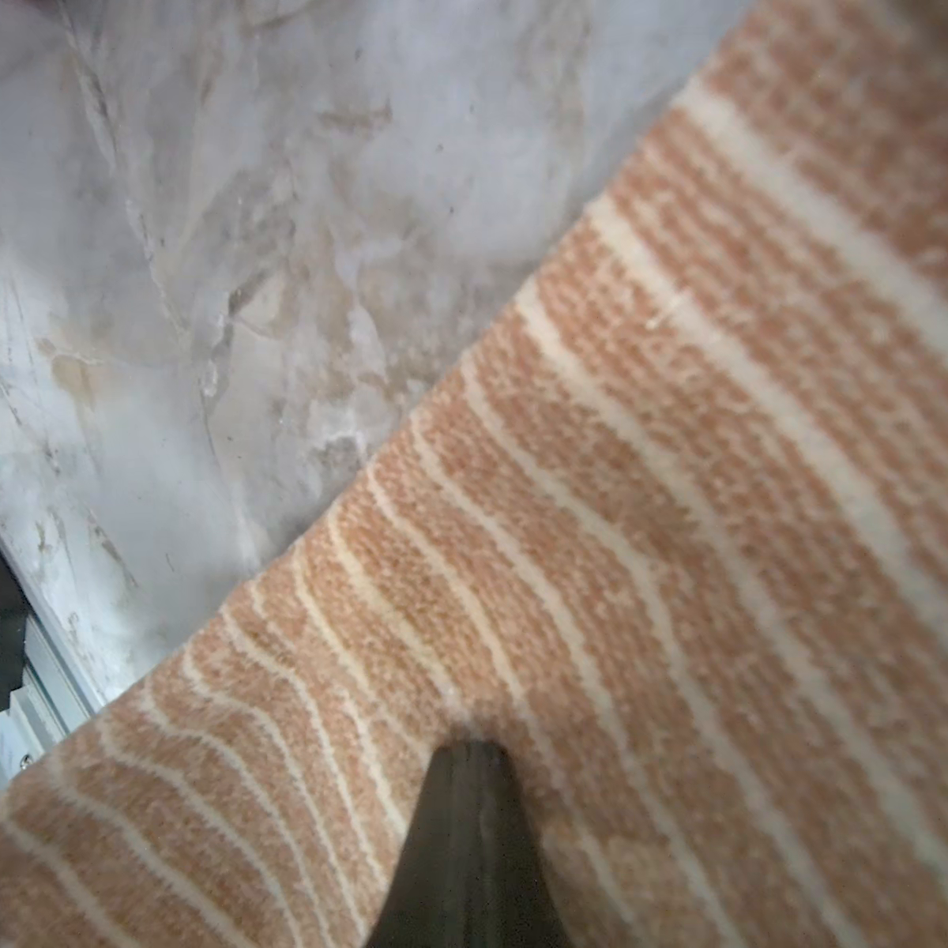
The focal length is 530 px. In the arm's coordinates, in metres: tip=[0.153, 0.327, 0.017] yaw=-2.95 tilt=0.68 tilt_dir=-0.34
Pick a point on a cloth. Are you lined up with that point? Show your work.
Cloth: at (790, 538)
Going straight down, the gripper lands at: (484, 764)
Error right in the picture ≈ 0.045 m
Error up in the picture ≈ 0.046 m
Picture right, in the arm's axes = (cos(yaw), sin(yaw)) = (cos(-2.95), sin(-2.95)) = (-0.982, -0.190)
Picture up, in the arm's axes = (-sin(yaw), cos(yaw)) = (0.190, -0.982)
Move = error right × picture right + error up × picture up = 0.045 × (-0.982, -0.190) + 0.046 × (0.190, -0.982) = (-0.035, -0.054) m
New position = tip + move = (0.153, 0.327) + (-0.035, -0.054) = (0.118, 0.273) m
Length of the move = √((-0.035)² + (-0.054)²) = 0.064 m
Lined up (within 0.02 m)? 0.064 ≥ 0.02, so no
